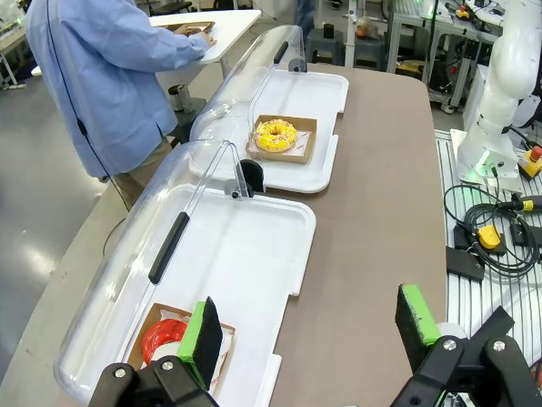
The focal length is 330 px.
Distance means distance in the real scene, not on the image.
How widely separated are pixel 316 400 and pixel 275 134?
21.64 inches

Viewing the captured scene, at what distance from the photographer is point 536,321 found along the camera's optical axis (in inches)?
22.03

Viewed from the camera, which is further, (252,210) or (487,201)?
(487,201)

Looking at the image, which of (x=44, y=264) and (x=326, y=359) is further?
(x=44, y=264)

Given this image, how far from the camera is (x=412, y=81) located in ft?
3.02

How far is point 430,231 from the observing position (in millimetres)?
582

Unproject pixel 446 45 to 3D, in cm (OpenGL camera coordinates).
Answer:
(131.7, 119.1, -202.4)

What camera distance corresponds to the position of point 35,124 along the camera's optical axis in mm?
2634

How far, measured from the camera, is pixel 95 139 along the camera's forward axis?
2.472ft

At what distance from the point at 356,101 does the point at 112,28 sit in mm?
645

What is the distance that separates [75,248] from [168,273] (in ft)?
4.71

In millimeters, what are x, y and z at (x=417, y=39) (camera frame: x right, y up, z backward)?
(1142, 1280, -2171)

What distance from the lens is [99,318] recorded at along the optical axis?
1.074ft

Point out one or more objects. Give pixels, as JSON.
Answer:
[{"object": "red donut", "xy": [161, 340]}]

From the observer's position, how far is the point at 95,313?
334mm

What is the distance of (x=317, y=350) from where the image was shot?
463mm

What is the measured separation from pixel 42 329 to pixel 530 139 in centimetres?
349.5

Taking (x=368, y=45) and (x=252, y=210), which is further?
(x=368, y=45)
